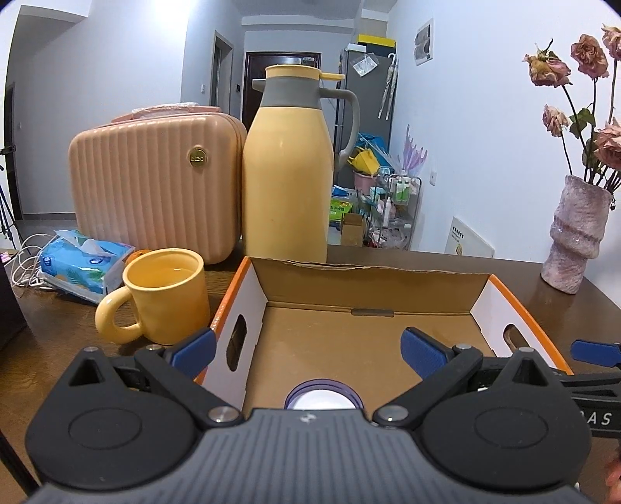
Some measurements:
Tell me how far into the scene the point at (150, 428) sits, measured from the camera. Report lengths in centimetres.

Around 4.9 centimetres

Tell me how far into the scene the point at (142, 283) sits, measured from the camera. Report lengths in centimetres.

Around 30.5 centimetres

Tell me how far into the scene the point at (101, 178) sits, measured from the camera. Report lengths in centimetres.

Around 35.4 centimetres

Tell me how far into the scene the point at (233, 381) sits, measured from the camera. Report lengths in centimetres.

Around 22.4 centimetres

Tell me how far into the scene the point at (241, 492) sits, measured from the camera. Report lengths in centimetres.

Around 3.6 centimetres

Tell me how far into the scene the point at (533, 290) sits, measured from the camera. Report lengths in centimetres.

Around 44.4 centimetres

